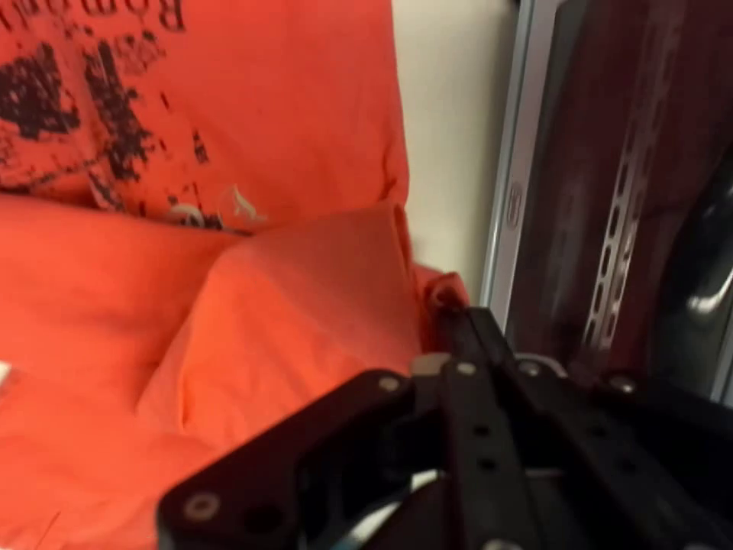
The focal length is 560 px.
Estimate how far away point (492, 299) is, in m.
0.347
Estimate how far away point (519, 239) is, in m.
0.331
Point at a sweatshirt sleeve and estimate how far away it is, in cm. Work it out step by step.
Location: (33, 283)
Endpoints: (27, 371), (58, 204)
Span in the image = sqrt((58 - 27)^2 + (371 - 204)^2) = 170 px
True span: about 8.4 cm
Depth = focal length * true span / span in the image = 560 * 8.4 / 170 = 27.7 cm
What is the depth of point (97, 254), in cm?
26.7
